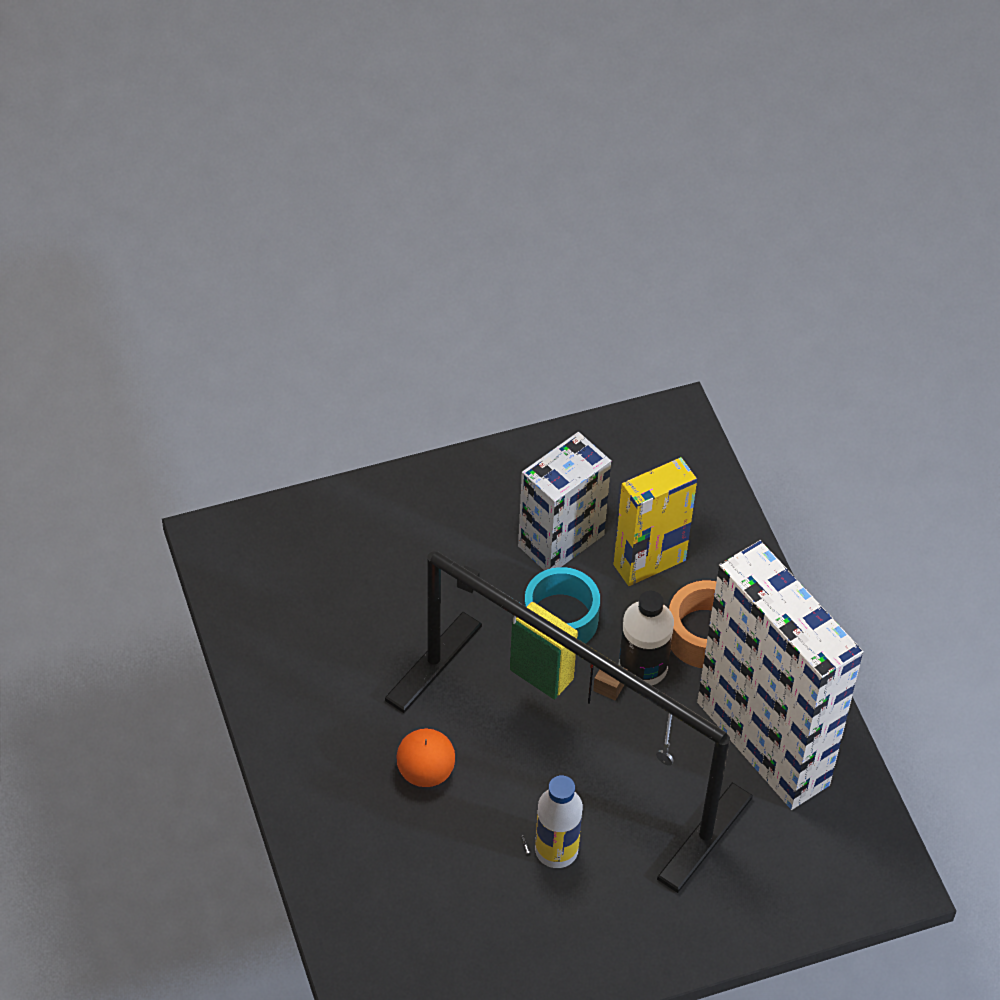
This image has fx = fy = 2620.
Is point (x=848, y=398) or point (x=807, y=691) the nearer one? Return JSON.
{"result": "point (x=807, y=691)"}
distance from camera to point (x=659, y=468)? In metres, please. Return JSON.
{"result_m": 3.24}
Estimate depth: the bottle at (x=647, y=638). In metres, please. Return JSON.
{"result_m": 3.18}
Please verify whether the lens is less than 2.1 metres from the box at (x=777, y=674). Return JSON.
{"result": false}
What's the spatial distance between the bottle at (x=647, y=638) and the box at (x=777, y=674)? In metres, please. Return JSON.
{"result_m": 0.22}
Compute the depth of point (x=756, y=478) in camera coordinates. In metres, please. Return JSON.
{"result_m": 4.35}
Work out how far point (x=741, y=698) is from the camera's viewpoint. In metres, please. Return JSON.
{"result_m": 3.13}
camera to point (x=335, y=579) distance pls
In metres, please. Return JSON.
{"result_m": 3.35}
